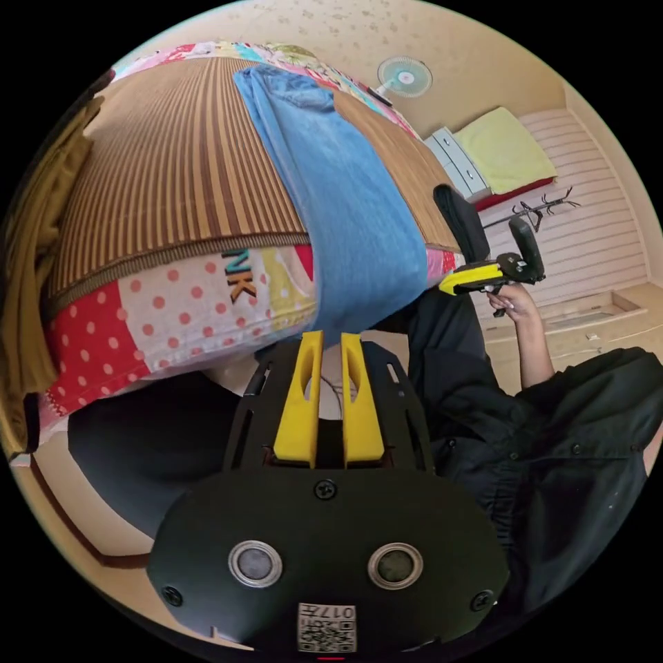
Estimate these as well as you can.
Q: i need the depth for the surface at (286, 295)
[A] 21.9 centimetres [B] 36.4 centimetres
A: [A] 21.9 centimetres
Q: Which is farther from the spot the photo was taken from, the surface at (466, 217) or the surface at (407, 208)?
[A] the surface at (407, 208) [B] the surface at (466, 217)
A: [B] the surface at (466, 217)
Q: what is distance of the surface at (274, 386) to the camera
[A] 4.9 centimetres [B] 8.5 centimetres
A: [B] 8.5 centimetres
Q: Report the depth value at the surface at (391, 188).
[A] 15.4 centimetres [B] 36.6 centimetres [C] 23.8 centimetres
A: [B] 36.6 centimetres
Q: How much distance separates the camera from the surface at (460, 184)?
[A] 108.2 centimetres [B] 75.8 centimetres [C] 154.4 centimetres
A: [C] 154.4 centimetres
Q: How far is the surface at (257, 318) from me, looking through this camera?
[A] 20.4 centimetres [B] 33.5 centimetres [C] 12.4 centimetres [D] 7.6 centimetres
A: [A] 20.4 centimetres
